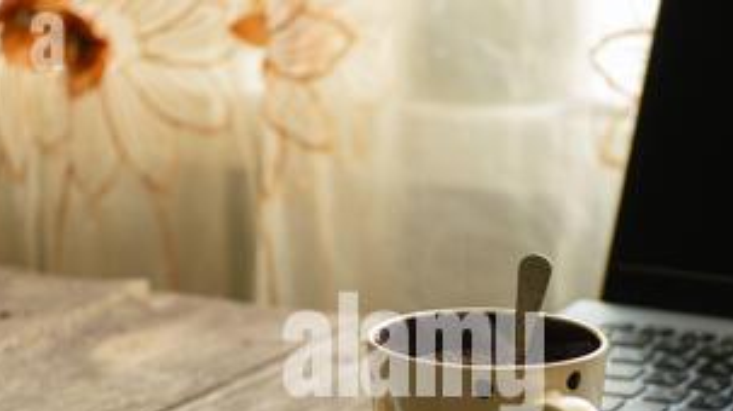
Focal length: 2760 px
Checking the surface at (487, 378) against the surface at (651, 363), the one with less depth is the surface at (487, 378).
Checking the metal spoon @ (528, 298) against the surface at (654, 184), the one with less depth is the metal spoon @ (528, 298).
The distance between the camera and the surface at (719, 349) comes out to 1.3 meters.
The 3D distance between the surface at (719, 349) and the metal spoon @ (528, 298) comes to 0.3 meters.
